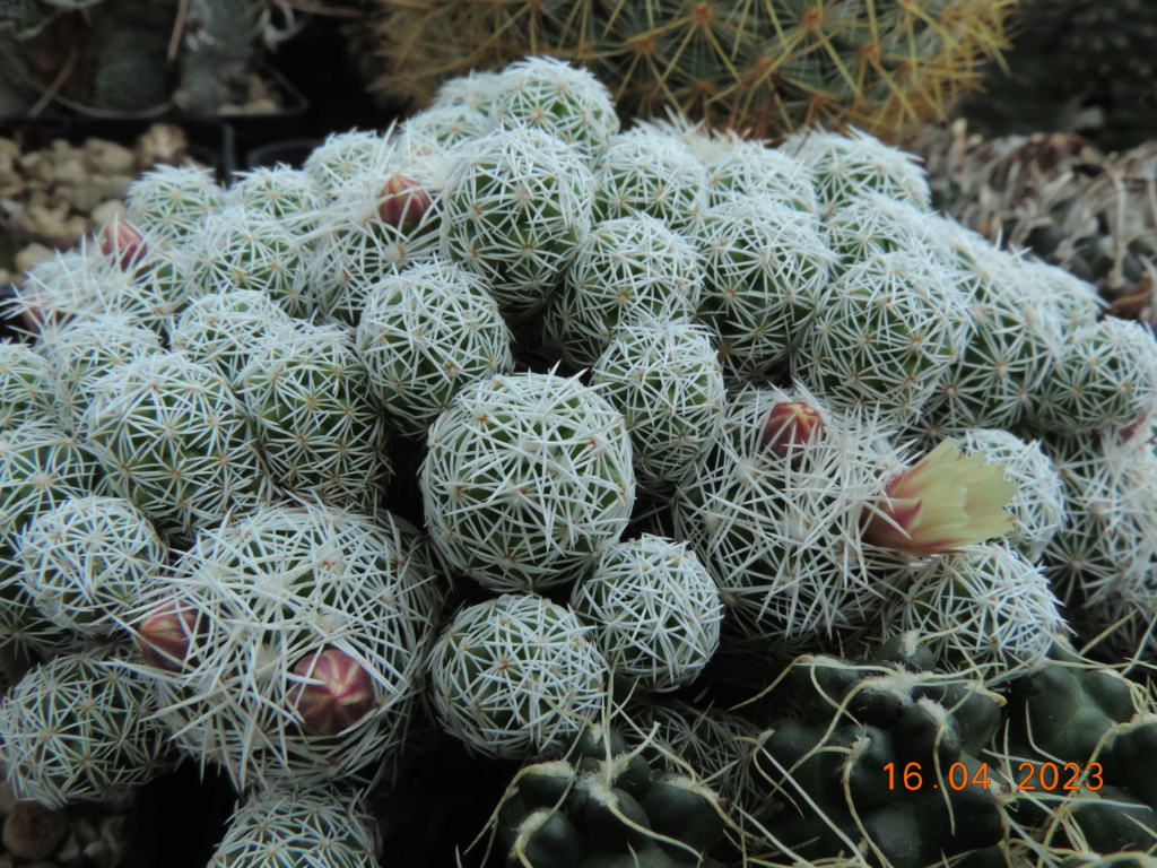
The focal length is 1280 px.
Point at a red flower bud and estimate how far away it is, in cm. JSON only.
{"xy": [332, 691], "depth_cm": 15.0}
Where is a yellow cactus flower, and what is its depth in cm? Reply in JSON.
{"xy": [944, 503], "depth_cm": 16.3}
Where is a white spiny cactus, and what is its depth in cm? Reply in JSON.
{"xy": [294, 642], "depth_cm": 15.2}
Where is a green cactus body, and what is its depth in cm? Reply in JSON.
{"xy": [518, 211], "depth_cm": 17.0}
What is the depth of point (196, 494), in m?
0.165
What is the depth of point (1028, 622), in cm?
16.8
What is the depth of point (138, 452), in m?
0.162
